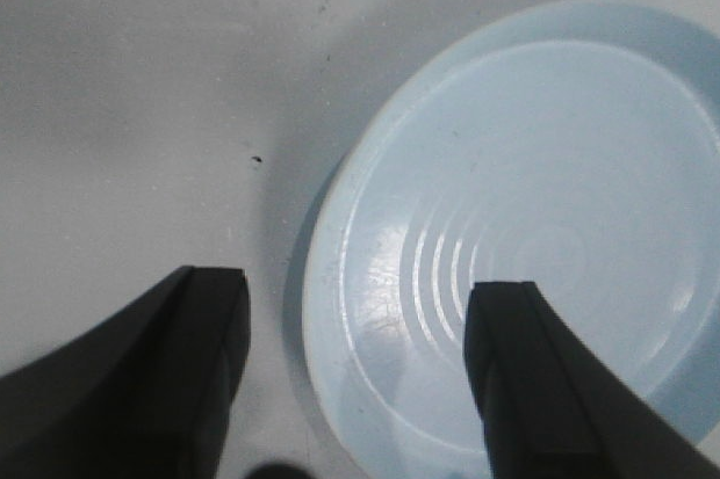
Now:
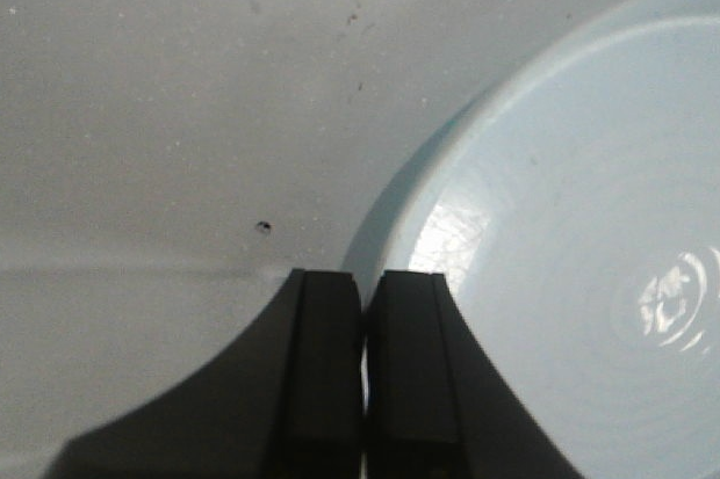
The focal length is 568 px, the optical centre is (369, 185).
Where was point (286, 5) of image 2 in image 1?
[276, 0]
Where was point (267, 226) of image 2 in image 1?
[259, 160]
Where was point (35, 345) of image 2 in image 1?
[89, 246]
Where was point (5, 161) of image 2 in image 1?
[78, 105]
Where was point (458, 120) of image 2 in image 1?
[401, 85]
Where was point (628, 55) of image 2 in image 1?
[525, 41]
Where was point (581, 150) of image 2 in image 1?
[493, 110]
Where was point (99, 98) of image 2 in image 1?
[145, 62]
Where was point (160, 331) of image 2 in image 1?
[181, 240]
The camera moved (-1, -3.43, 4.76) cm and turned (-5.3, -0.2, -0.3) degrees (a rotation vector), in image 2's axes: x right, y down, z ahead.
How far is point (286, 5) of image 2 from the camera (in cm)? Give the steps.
Same point in image 1: (276, 0)
Lens distortion: small
With the camera's turn undone = (276, 0) rotated by (5.3, 0.2, 0.3) degrees = (276, -60)
Parallax in y = -60 − 5 = -65 px
Pixels from centre = -60 − 185 = -245 px
Depth = (focal length × move down − pixels from centre × move ahead) / parallax = (568 × (-3.43) − (-245) × 4.76) / (-65) = (-1948.24 − (-1166.2)) / (-65) = -782.04 / (-65) = 12.0 cm
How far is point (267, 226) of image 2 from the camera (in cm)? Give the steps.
Same point in image 1: (259, 160)
Lens distortion: small
With the camera's turn undone = (259, 160) rotated by (5.3, 0.2, 0.3) degrees = (260, 106)
Parallax in y = 106 − 226 = -120 px
Pixels from centre = 106 − 185 = -79 px
Depth = (focal length × move down − pixels from centre × move ahead) / parallax = (568 × (-3.43) − (-79) × 4.76) / (-120) = (-1948.24 − (-376.04)) / (-120) = -1572.2 / (-120) = 13.1 cm
